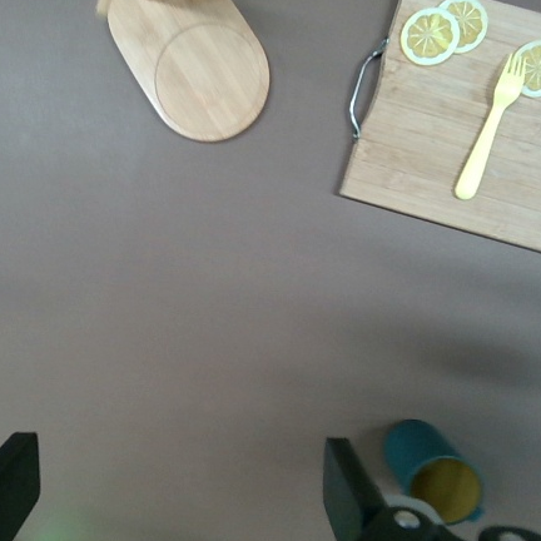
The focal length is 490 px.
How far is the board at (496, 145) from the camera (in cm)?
51.4
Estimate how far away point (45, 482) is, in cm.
63.8
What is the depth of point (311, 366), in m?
0.60
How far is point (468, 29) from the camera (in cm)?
51.6
